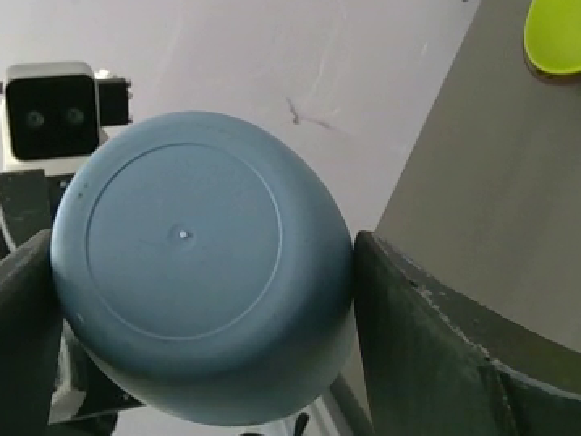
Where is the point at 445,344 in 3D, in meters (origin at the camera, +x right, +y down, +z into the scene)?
(0.020, 0.017, 0.089)

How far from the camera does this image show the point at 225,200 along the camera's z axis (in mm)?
121

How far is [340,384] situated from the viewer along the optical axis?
658mm

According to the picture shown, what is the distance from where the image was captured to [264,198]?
0.401 feet

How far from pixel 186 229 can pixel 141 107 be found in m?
0.64

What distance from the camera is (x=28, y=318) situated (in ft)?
0.34

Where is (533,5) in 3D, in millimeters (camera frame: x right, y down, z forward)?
(193, -169, 509)

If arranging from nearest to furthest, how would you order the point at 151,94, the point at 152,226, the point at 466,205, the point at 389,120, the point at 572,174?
the point at 152,226, the point at 572,174, the point at 466,205, the point at 151,94, the point at 389,120

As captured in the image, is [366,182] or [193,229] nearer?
[193,229]

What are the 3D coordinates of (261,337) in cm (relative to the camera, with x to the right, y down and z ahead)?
(-0.6, 2.1, 11.6)

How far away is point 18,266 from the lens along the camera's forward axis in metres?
0.11

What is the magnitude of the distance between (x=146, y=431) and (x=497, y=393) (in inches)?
32.15

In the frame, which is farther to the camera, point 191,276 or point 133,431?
point 133,431

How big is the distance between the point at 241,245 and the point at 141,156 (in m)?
0.03

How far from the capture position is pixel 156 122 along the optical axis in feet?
0.41

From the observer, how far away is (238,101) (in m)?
0.74

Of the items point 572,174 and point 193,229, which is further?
point 572,174

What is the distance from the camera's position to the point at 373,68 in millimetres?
764

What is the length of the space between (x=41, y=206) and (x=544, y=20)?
415 millimetres

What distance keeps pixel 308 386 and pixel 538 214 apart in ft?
1.27

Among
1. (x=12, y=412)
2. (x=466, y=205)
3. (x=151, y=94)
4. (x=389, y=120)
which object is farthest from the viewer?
(x=389, y=120)

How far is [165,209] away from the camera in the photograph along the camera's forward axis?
120 millimetres
